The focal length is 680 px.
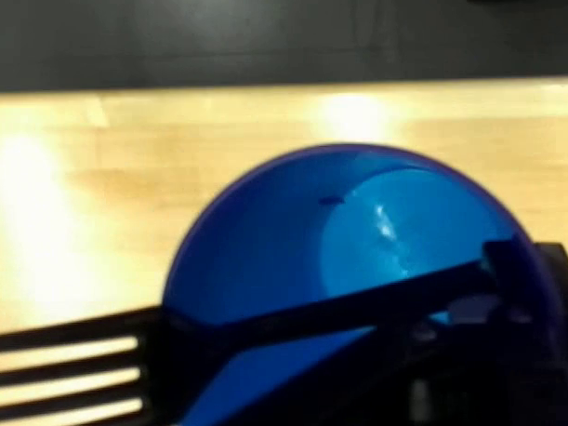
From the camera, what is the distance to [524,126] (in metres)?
0.35

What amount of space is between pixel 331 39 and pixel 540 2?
0.43 meters

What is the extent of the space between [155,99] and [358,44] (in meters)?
1.05

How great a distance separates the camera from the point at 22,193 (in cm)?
44.9

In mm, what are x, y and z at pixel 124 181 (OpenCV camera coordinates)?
(-93, -18, 429)

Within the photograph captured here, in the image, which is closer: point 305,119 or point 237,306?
point 237,306

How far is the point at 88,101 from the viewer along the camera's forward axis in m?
0.43

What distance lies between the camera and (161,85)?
5.170 ft

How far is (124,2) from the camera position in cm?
157.4

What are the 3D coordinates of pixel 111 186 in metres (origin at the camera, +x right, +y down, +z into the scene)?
(-0.100, -0.016, 0.432)

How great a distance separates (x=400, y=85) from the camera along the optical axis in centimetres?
37.0

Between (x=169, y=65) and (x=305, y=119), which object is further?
(x=169, y=65)

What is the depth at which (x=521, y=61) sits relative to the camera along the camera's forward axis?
1.28m

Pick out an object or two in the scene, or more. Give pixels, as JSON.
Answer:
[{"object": "dark fork", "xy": [151, 369]}]

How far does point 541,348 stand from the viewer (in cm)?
11.0

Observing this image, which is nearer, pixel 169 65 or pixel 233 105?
pixel 233 105

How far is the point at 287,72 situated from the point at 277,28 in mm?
92

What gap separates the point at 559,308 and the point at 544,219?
24.4 centimetres
